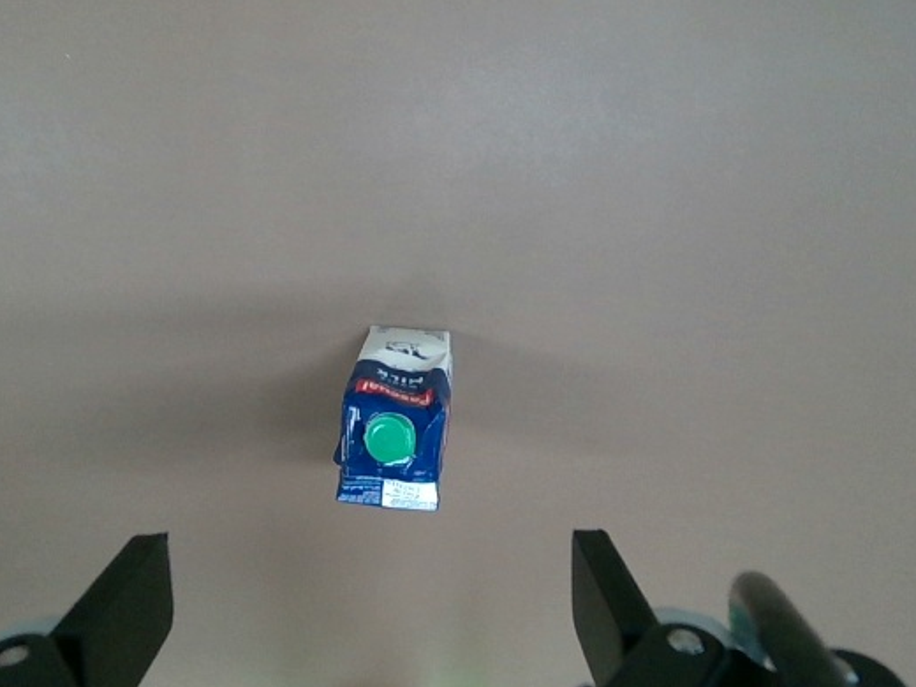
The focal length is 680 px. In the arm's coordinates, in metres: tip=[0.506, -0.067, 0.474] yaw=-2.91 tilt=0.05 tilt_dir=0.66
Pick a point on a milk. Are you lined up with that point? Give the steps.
Milk: at (397, 435)
Where the gripper would land: (424, 289)
Gap right in the image ≈ -0.013 m
Gap up in the image ≈ -0.070 m
Image right, in the arm's axes = (cos(yaw), sin(yaw)) = (cos(-2.91), sin(-2.91)) = (-0.973, -0.230)
Image up, in the arm's axes = (-sin(yaw), cos(yaw)) = (0.230, -0.973)
Move = gap right × image right + gap up × image up = -0.013 × (-0.973, -0.230) + (-0.070) × (0.230, -0.973) = (-0.003, 0.071) m
New position = tip + move = (0.506, -0.067) + (-0.003, 0.071) = (0.503, 0.004) m
Length of the move = √((-0.003)² + 0.071²) = 0.071 m
Lined up (within 0.02 m)? 0.071 ≥ 0.02, so no
